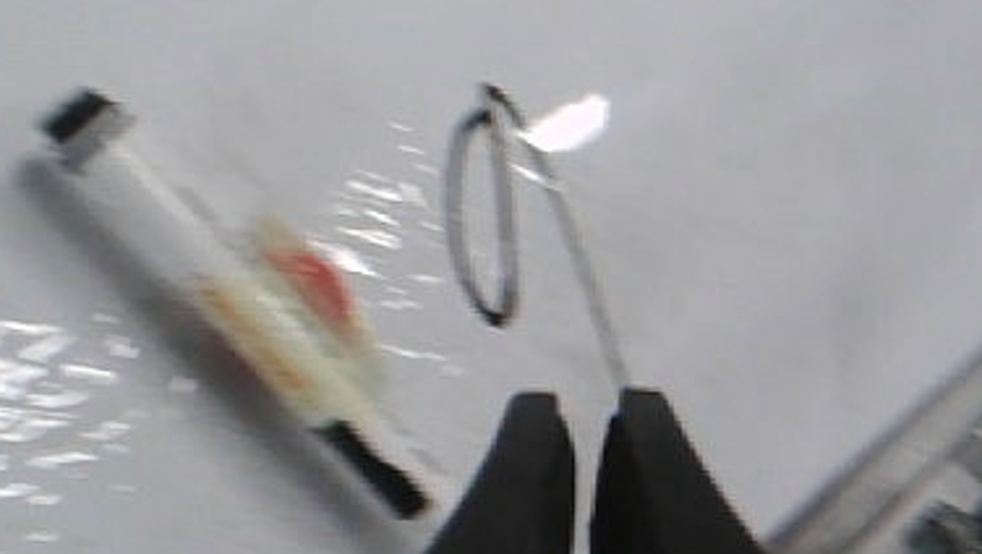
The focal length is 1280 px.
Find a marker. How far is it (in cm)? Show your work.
Position in the image: (129, 181)
Edges: (60, 110), (440, 498)
Size in pixels = sqrt((440 - 60)^2 + (498 - 110)^2) = 543 px
Physical size: about 13.0 cm
Depth = focal length * physical size / size in pixels = 1280 * 13.0 / 543 = 30.6 cm
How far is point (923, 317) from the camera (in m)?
0.463
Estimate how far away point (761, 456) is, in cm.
40.0
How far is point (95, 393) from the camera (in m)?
0.278
